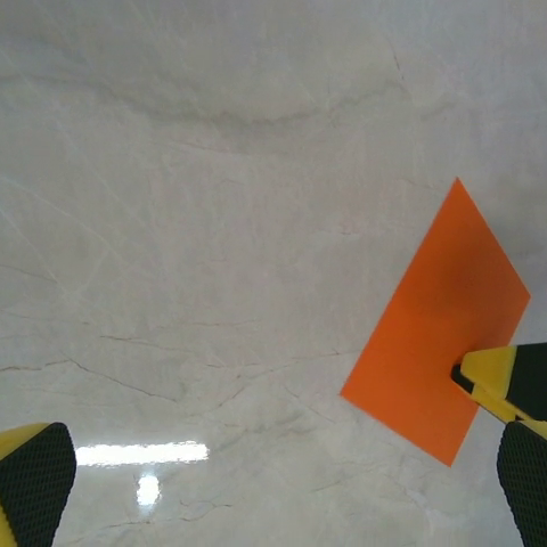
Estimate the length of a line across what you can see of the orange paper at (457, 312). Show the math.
True size: about 18.9 cm
Edges: (395, 430), (496, 241)
Apparent size = sqrt((496 - 395)^2 + (430 - 241)^2) = 214 px
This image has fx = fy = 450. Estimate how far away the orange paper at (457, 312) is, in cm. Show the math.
Distance = focal length * true size / apparent size = 450 * 18.9 / 214 = 39.7 cm
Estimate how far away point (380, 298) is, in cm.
31.7
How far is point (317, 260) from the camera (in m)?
0.276
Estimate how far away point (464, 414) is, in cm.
41.8
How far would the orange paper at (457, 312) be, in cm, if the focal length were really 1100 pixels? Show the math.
Distance = focal length * true size / apparent size = 1100 * 18.9 / 214 = 97.1 cm
